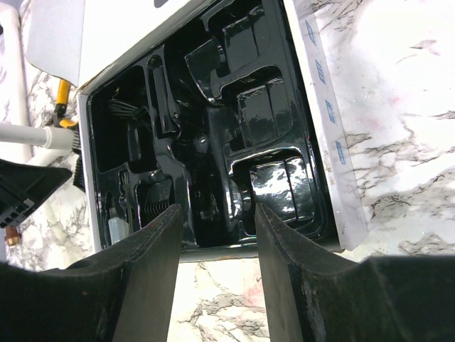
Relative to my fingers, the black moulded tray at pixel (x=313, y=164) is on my right.
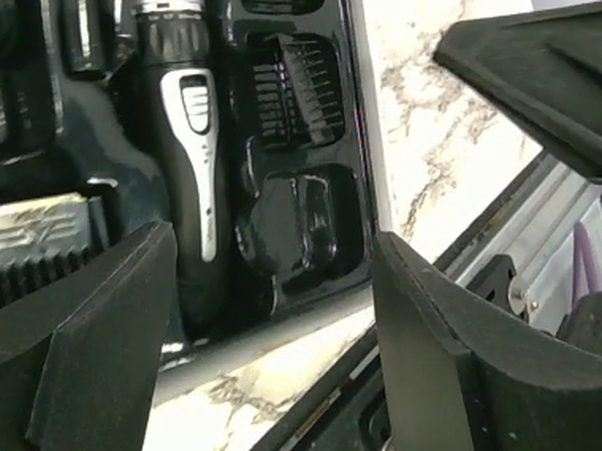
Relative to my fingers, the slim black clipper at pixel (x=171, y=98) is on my left.
